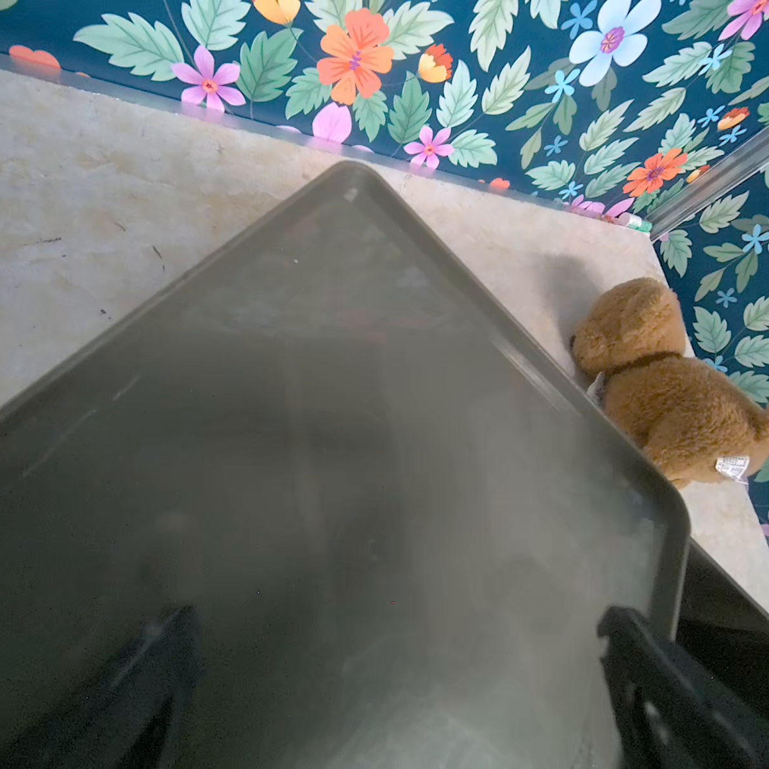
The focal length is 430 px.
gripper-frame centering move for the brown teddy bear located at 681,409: 274 mm right / 123 mm down.
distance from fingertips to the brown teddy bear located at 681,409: 430 mm.
